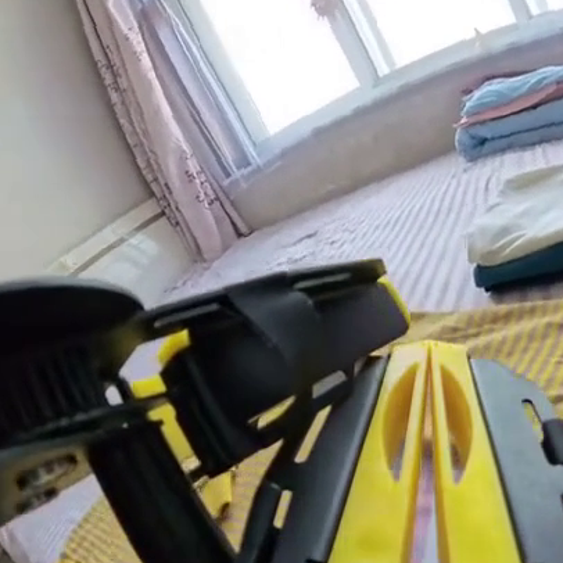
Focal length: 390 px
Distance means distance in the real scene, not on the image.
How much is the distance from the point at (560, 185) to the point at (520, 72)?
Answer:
5.3 ft
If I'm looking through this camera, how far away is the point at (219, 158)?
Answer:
10.1 ft
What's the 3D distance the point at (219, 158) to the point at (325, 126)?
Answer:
3.1 ft
